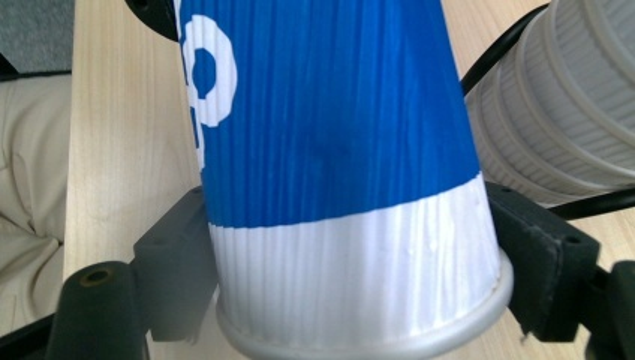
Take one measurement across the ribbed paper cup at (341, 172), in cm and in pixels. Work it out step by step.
Actual size ≈ 5.0 cm
Edge pixels: (205, 192), (475, 154)
Apparent size = √((475 - 205)² + (192 - 154)²) = 273 px
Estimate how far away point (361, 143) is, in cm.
4.9
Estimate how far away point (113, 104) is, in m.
0.250
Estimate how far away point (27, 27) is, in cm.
98.3
